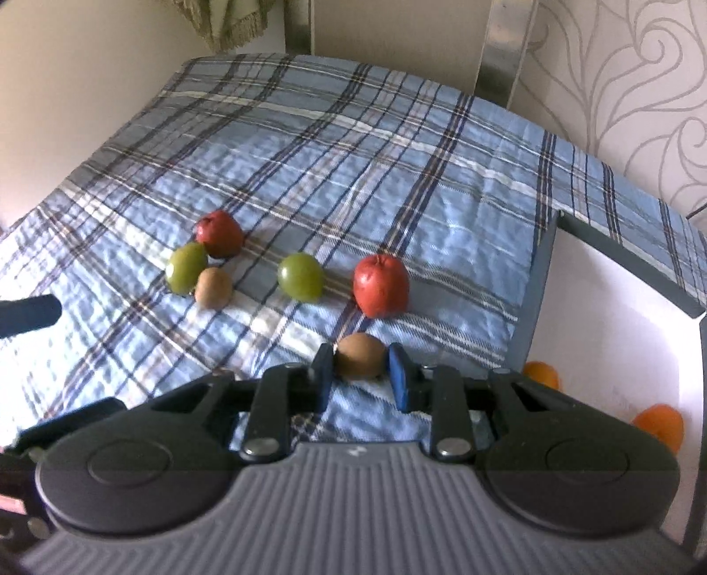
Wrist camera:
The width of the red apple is 31 millimeters.
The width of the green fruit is 28 millimeters.
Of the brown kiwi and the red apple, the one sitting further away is the red apple.
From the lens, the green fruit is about 178 millimeters away.
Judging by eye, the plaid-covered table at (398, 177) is 263 millimeters from the camera.
